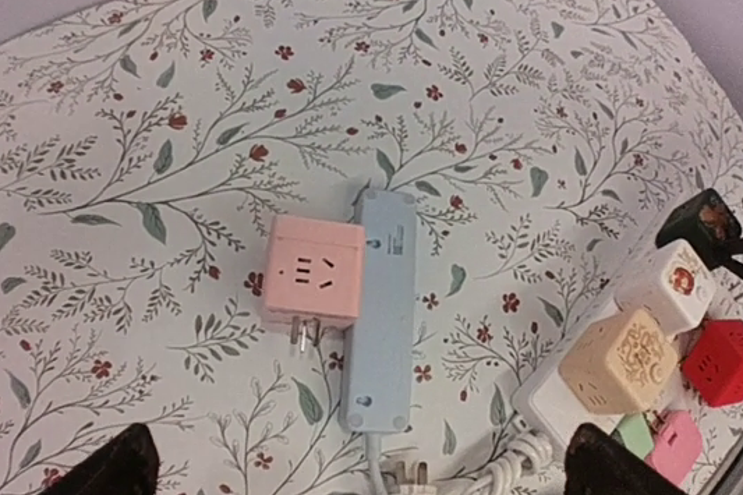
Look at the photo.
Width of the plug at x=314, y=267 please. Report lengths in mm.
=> 57
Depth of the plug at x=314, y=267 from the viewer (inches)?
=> 11.1
